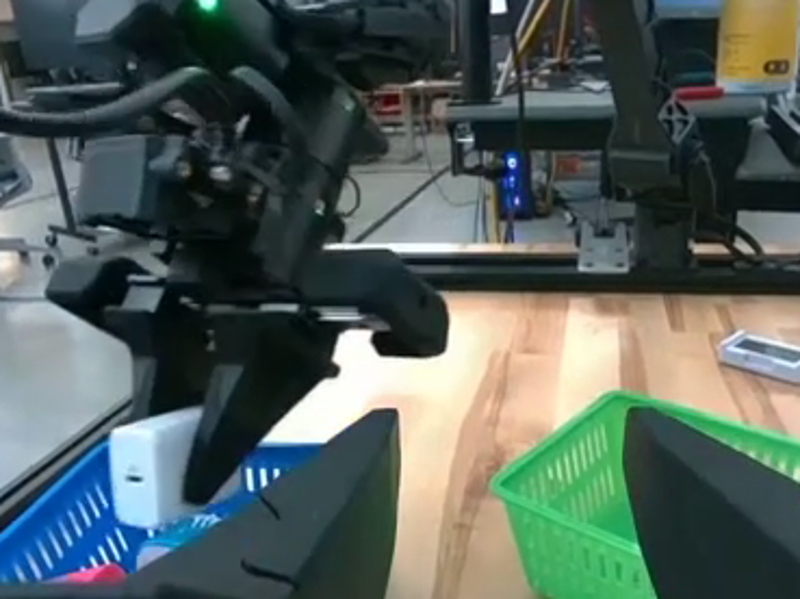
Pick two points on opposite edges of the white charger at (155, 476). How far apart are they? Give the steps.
Physical size ≈ 4.2 cm
Endpoints: (155, 417), (155, 528)
Size in the image = 528 - 417 = 111 px
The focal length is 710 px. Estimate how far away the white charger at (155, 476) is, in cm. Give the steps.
Depth = focal length · physical size / size in the image = 710 · 4.2 / 111 = 26.9 cm
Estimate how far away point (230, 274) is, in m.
0.290
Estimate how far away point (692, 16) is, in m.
1.047
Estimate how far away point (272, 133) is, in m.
0.308
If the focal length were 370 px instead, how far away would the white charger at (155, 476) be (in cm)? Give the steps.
Depth = focal length · physical size / size in the image = 370 · 4.2 / 111 = 14.0 cm
